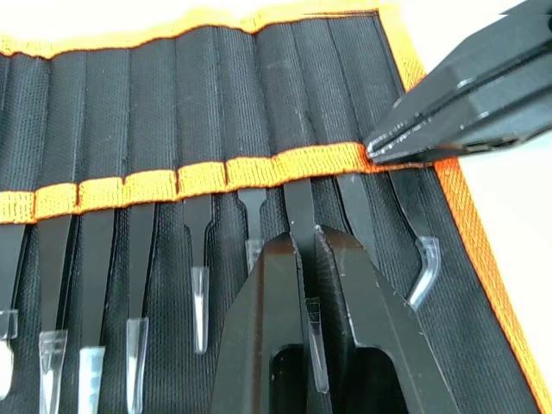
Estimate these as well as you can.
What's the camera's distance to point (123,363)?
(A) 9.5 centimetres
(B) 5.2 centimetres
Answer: A
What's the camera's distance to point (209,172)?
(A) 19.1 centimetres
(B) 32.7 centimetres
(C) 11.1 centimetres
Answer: C
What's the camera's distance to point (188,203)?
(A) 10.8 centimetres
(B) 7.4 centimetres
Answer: A
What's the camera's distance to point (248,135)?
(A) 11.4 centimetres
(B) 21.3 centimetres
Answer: A
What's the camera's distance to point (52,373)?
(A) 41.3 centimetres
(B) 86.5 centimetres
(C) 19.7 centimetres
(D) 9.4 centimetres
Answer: D
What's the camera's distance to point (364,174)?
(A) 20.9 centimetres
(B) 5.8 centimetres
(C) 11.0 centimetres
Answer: C
